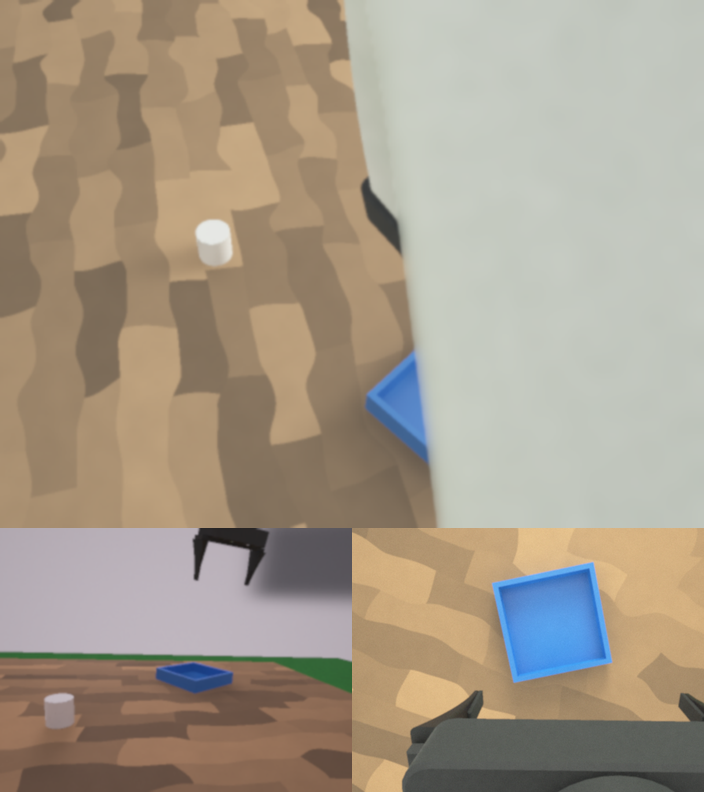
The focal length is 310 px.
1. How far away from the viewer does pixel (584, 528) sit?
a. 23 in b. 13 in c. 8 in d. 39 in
b. 13 in
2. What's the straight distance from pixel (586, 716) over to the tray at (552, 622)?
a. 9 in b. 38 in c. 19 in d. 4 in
d. 4 in
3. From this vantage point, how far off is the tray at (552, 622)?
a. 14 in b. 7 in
a. 14 in
